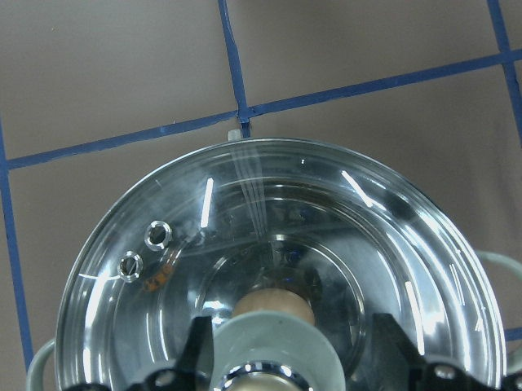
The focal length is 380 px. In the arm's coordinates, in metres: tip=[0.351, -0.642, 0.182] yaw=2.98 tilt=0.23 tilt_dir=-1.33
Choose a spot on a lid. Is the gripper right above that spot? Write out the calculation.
Lid: at (129, 300)
Spot straight below the gripper: (292, 327)
Offset right in the picture ≈ -0.102 m
Offset up in the picture ≈ 0.004 m
Picture right, in the arm's axes = (cos(yaw), sin(yaw)) = (cos(2.98), sin(2.98)) = (-0.987, 0.161)
Picture up, in the arm's axes = (-sin(yaw), cos(yaw)) = (-0.161, -0.987)
Move = offset right × picture right + offset up × picture up = -0.102 × (-0.987, 0.161) + 0.004 × (-0.161, -0.987) = (0.100, -0.020) m
Goal = tip + move = (0.351, -0.642) + (0.100, -0.020) = (0.451, -0.662) m
Distance to move = √(0.100² + (-0.020)²) = 0.102 m
Lined up (within 0.02 m)? 0.102 ≥ 0.02, so no
